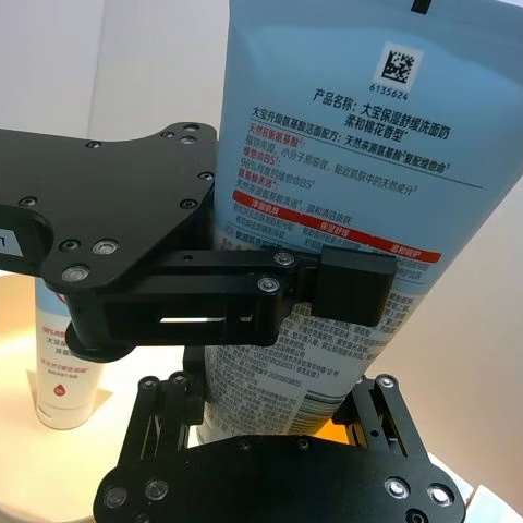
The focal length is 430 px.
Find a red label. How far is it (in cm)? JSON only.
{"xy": [266, 207], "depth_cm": 11.1}
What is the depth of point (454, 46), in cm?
8.1
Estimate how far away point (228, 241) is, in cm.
11.9
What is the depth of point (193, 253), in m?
0.109
